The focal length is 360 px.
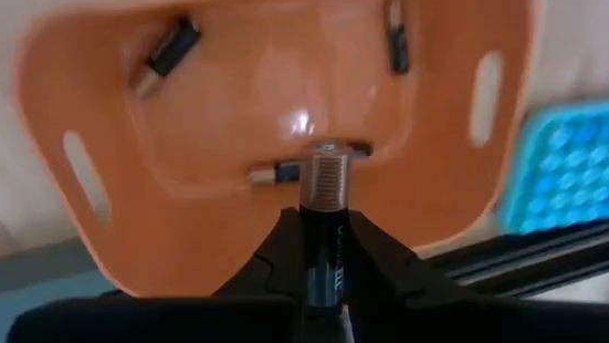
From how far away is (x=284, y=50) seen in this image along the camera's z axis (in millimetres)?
205

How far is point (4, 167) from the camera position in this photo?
20.4cm

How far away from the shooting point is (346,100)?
22.8cm

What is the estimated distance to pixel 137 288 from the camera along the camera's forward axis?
0.18 meters

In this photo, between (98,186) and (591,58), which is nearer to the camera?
(98,186)

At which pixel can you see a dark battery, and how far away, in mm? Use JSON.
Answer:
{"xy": [325, 210], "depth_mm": 100}

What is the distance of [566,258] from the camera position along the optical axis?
0.35 meters

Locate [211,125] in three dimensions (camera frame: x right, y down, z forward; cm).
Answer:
(-5.7, -2.8, 21.7)

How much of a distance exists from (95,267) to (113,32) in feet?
0.45

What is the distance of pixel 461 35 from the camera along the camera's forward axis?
179 mm

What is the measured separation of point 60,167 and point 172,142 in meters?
0.08

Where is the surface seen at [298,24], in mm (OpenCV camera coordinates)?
(-3, -83, 200)

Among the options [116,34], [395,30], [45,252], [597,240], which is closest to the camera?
[116,34]

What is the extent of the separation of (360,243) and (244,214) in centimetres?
16.0

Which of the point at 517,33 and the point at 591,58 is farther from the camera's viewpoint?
the point at 591,58

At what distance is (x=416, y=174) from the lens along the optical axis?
0.748ft

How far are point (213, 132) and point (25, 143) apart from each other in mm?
108

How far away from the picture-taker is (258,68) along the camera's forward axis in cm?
20.6

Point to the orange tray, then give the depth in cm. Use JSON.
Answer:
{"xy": [269, 39], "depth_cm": 20.0}
